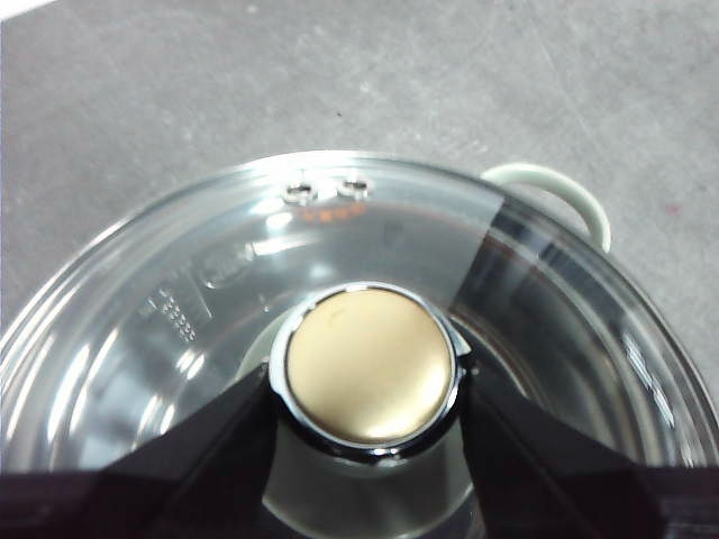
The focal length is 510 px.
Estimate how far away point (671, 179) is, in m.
0.413
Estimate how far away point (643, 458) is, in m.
0.187
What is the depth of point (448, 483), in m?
0.123
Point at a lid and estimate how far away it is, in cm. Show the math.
Position in the image: (178, 300)
Edge pixels: (23, 312), (650, 306)
Apparent size = √((650 − 23)² + (312 − 306)²) = 627 px
True size ≈ 23.5 cm
Depth = focal length × true size / apparent size = 510 × 23.5 / 627 = 19.1 cm
